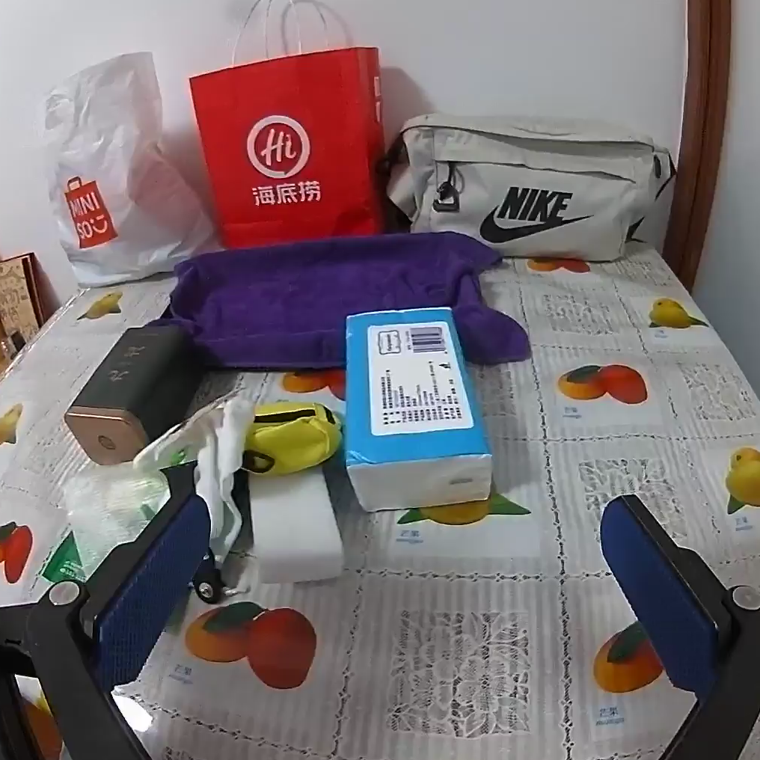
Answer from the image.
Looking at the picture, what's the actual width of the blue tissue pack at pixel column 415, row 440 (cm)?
roughly 8.5 cm
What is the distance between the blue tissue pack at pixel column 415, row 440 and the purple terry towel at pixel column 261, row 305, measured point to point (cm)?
roughly 30.5 cm
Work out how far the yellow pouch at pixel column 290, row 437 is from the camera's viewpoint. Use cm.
roughly 26.9 cm
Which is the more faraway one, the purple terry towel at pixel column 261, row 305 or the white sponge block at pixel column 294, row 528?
the purple terry towel
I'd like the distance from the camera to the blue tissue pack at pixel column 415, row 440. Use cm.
roughly 27.6 cm
